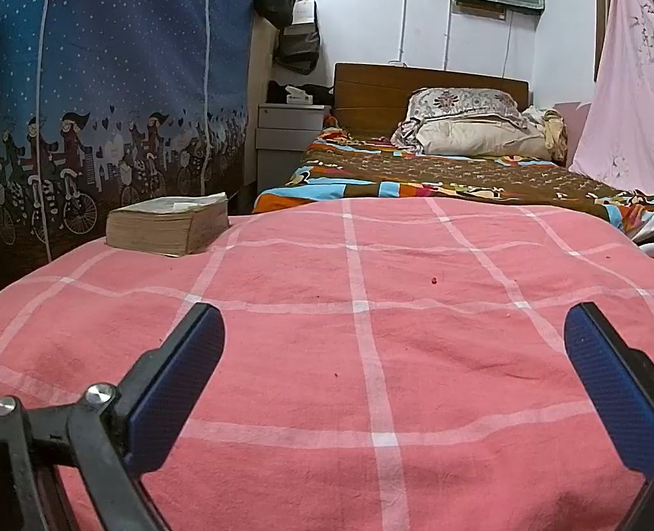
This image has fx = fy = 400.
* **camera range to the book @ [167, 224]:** 31 centimetres
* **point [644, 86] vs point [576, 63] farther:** Point [576, 63]
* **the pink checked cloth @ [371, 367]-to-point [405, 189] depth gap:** 64 centimetres
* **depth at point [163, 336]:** 20 centimetres
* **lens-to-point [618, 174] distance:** 139 centimetres
